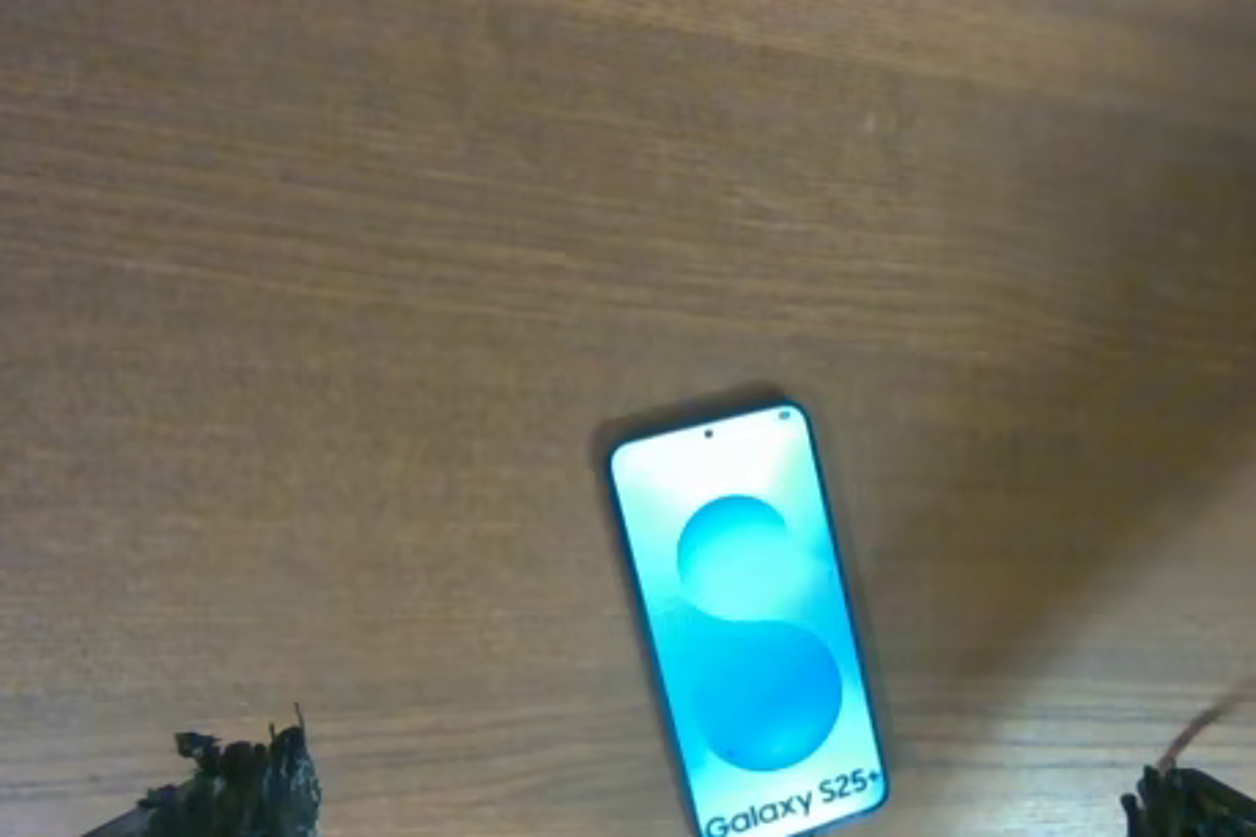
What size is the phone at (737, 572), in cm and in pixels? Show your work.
Real size ≈ 15.7 cm
Opposite edges: (702, 421), (799, 835)
Size in pixels = √((799 − 702)² + (835 − 421)²) = 425 px
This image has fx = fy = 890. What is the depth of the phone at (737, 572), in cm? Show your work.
Distance = focal length × real size ÷ size in pixels = 890 × 15.7 ÷ 425 = 32.9 cm
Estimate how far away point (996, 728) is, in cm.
36.1
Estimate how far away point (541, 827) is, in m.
0.315
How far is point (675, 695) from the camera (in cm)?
31.7
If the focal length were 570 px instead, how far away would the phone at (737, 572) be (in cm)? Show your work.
Distance = focal length × real size ÷ size in pixels = 570 × 15.7 ÷ 425 = 21.1 cm
